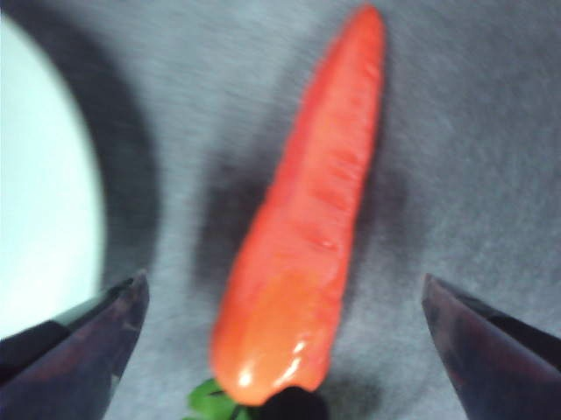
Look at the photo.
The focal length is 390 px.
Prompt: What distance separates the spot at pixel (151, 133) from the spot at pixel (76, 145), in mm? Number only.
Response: 30

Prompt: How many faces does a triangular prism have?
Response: Five faces

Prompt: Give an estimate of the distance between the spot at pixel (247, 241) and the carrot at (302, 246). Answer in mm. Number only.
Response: 21

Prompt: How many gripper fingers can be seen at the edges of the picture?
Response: Two gripper fingers can be seen.

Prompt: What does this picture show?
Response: A shiny orange-red toy carrot with a bit of green at one end lies on a dark grey surface between two dark gripper fingers, with part of a pale round object at the left.

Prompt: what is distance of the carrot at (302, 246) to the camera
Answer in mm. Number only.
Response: 126

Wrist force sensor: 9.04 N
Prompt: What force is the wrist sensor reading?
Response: The wrist sensor is reading 9.04 N.

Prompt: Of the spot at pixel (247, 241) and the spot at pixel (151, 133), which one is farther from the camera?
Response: spot at pixel (151, 133)

